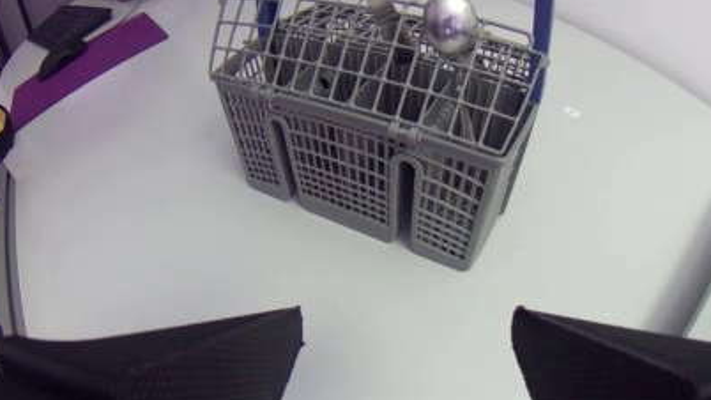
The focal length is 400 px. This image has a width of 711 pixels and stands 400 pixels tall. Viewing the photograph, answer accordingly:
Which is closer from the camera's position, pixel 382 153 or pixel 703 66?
pixel 382 153

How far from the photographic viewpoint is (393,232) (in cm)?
29.8

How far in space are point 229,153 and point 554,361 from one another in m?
0.38

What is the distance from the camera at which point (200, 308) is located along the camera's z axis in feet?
0.93

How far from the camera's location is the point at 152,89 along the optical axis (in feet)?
1.67

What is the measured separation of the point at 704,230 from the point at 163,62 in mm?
751

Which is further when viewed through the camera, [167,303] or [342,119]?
[167,303]

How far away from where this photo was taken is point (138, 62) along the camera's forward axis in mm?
577

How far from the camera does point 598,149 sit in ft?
1.22

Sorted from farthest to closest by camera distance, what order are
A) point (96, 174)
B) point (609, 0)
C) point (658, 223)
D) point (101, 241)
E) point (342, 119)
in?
point (609, 0) → point (96, 174) → point (101, 241) → point (658, 223) → point (342, 119)

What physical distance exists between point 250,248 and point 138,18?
0.73m

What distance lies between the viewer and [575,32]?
1.877 feet

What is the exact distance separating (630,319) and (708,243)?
0.15 meters

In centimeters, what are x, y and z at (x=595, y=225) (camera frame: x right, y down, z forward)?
(20.9, 2.2, 30.9)

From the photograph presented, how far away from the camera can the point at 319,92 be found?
256 mm

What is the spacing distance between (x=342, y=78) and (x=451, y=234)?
0.13 meters

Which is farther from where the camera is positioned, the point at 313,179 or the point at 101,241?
the point at 101,241

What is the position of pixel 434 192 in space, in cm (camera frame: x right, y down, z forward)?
(4.8, -0.5, 24.1)

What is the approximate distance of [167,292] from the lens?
29.5 cm

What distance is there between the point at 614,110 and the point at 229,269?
1.539ft

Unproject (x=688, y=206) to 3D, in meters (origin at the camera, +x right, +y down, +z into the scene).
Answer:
(0.344, 0.003, 0.313)

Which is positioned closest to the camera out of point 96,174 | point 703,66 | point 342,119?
point 342,119

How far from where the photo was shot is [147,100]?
19.35 inches
